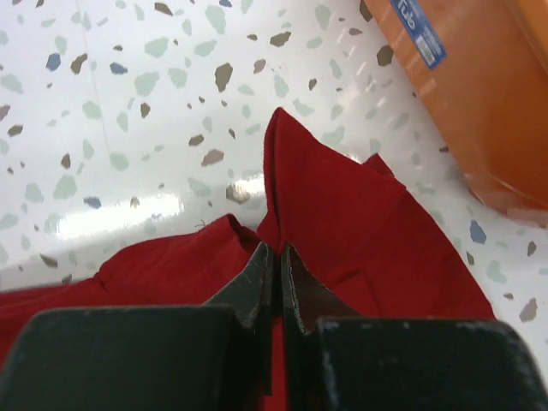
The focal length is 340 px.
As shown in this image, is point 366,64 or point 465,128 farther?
point 366,64

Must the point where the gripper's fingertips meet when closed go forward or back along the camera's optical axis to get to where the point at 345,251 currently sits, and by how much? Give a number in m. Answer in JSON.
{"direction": "forward", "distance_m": 0.125}

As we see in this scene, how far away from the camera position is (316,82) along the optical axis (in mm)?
290

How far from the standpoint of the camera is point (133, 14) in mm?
289

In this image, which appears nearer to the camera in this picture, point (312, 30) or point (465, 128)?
point (465, 128)

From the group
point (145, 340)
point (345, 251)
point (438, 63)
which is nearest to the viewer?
point (145, 340)

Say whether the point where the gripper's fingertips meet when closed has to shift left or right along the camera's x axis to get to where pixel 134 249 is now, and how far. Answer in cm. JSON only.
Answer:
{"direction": "left", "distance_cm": 12.4}

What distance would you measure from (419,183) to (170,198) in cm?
21.5

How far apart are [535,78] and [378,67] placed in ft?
0.537

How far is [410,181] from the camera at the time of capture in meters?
0.290

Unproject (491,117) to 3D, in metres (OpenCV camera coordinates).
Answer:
(0.120, -0.053, 0.191)

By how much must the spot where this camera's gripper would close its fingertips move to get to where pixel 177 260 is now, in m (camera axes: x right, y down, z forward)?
(-0.083, 0.023, 0.125)

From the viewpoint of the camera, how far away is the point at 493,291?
0.290 meters

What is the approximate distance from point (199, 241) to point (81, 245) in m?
0.111

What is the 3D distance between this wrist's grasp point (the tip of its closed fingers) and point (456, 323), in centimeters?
11.8

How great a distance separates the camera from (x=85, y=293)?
0.927 ft

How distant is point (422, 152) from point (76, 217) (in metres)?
0.306

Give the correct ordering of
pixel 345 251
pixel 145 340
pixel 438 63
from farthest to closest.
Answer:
pixel 345 251 → pixel 438 63 → pixel 145 340

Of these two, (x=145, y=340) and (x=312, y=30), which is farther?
(x=312, y=30)

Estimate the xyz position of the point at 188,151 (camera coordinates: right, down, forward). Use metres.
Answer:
(-0.080, -0.051, 0.291)

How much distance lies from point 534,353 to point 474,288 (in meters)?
0.082

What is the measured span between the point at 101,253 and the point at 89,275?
0.073 ft

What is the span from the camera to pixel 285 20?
0.950 feet

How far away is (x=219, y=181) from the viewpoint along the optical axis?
0.291 meters

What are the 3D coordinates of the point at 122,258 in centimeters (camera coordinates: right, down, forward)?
(-13.4, 4.0, 28.5)

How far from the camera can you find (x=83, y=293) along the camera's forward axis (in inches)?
11.12

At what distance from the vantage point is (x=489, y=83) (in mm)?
173
